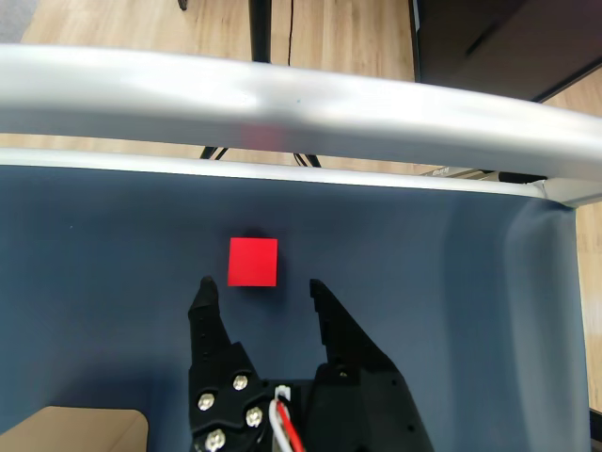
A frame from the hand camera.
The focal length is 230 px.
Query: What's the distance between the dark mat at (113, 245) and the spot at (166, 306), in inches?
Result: Around 2.3in
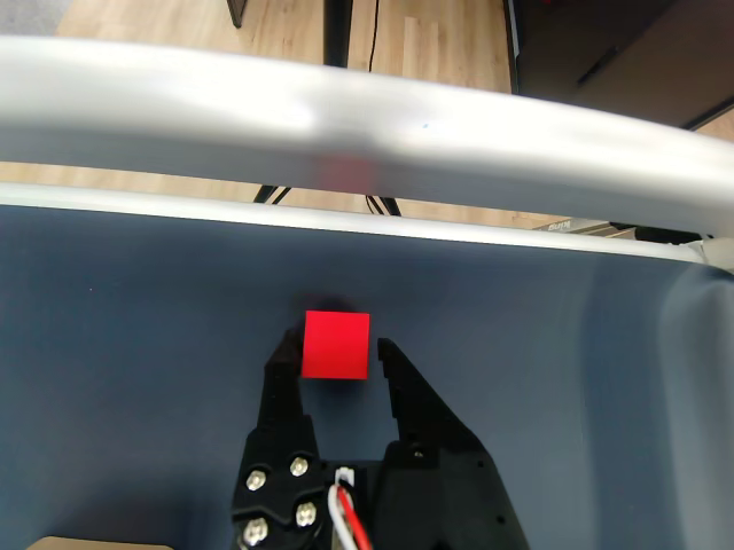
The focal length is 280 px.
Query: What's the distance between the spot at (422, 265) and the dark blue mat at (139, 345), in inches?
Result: Around 6.6in
